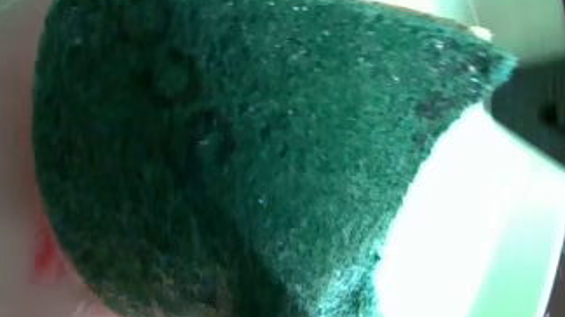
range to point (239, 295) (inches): 3.3
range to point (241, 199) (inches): 3.3
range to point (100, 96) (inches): 3.4
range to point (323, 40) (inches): 3.3
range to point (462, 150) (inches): 6.4
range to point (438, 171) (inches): 6.2
